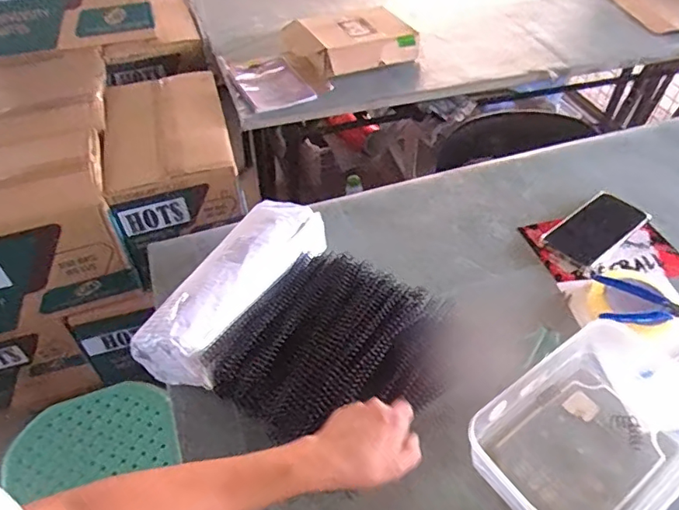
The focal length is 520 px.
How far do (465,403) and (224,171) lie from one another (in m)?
0.780

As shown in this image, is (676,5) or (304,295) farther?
(676,5)

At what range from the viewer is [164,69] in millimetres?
1689

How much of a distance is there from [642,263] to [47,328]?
4.263 ft

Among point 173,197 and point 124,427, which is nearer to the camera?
point 124,427

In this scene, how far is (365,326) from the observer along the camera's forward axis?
568 millimetres

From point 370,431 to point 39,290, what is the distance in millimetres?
1047

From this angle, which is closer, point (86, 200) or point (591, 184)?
point (591, 184)

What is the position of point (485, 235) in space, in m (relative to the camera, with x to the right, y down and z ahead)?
(0.218, -0.030, 0.786)

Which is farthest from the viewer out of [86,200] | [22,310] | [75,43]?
[75,43]

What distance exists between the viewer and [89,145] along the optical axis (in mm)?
1210

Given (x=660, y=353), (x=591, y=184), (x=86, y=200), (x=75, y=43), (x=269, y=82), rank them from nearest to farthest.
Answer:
(x=660, y=353)
(x=591, y=184)
(x=86, y=200)
(x=269, y=82)
(x=75, y=43)

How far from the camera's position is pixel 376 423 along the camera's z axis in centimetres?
44.9

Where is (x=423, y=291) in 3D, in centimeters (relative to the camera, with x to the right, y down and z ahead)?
(10.4, 4.6, 64.8)

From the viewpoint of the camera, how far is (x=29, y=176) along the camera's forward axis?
3.855 ft

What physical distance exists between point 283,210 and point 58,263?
73.8 centimetres

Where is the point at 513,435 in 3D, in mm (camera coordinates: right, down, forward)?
(185, 192, 557)

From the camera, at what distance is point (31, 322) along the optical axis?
4.203 feet

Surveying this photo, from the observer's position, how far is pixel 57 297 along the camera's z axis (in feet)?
4.051

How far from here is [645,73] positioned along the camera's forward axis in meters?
2.342

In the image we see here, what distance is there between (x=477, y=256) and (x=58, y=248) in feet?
2.966

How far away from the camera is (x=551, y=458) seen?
0.539m

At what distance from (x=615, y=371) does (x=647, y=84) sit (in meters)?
2.293
